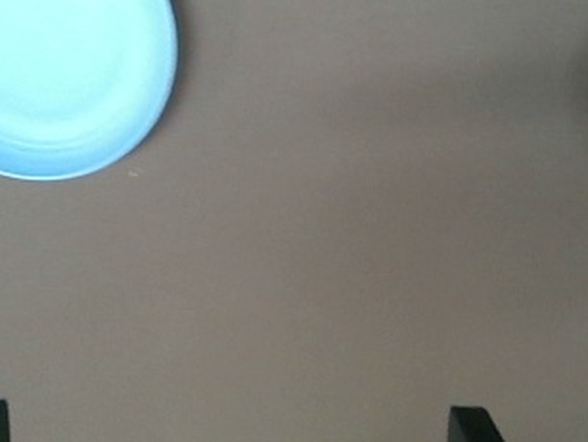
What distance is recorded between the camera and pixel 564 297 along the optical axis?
1.970 feet

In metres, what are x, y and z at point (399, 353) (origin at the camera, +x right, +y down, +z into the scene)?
(0.086, 0.107, 0.620)

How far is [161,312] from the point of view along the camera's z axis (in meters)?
0.600

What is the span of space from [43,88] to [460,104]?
11.71 inches

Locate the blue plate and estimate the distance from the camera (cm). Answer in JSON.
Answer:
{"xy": [23, 31], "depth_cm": 49.9}

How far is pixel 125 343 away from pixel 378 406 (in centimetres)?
21.8

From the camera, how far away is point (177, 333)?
609mm

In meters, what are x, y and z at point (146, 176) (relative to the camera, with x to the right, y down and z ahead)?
(-0.110, -0.033, 0.551)

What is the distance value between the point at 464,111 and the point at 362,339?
20.3cm

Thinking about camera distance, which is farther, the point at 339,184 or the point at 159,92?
the point at 339,184

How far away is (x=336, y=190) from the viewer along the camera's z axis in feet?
1.834

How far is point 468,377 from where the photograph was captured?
63.1 centimetres

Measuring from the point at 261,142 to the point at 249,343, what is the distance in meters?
0.173

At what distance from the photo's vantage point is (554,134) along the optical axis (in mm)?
544

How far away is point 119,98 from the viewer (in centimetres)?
51.4

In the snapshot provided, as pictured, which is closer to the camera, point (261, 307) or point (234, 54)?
point (234, 54)

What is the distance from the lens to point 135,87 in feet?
1.669

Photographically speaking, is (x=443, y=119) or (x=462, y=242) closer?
(x=443, y=119)
